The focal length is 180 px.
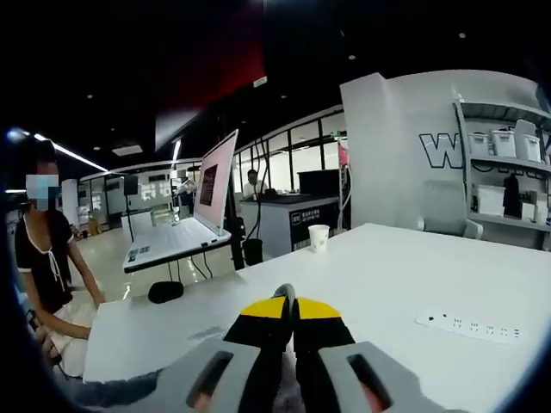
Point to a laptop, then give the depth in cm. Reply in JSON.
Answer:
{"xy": [196, 216], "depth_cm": 58.9}

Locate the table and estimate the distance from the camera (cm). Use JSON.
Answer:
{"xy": [379, 275], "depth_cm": 40.1}

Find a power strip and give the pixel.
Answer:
(469, 327)

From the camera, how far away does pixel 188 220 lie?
0.59 metres

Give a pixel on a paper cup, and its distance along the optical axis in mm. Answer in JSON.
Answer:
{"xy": [318, 237], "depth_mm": 583}

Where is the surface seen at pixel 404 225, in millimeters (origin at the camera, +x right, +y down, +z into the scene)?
(1564, 135, 2034)

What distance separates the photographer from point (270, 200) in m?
2.39

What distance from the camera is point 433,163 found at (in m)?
1.66

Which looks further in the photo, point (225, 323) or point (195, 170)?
point (195, 170)

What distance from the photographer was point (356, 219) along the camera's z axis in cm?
251.3

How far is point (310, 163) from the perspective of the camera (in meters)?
3.98

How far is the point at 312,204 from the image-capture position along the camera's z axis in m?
2.31

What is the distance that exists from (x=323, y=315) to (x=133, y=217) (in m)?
3.83

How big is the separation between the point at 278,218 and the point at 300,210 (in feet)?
0.93

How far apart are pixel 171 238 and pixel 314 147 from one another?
12.704 ft

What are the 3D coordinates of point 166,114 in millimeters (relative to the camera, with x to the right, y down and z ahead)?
(-424, -359, 469)

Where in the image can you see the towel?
[283,292]

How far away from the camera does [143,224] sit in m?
2.73

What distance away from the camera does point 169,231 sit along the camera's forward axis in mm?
469

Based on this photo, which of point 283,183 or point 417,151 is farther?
point 283,183

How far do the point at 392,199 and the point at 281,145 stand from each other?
3381 mm

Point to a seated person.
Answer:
(43,258)

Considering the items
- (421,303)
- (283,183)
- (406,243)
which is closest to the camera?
(421,303)
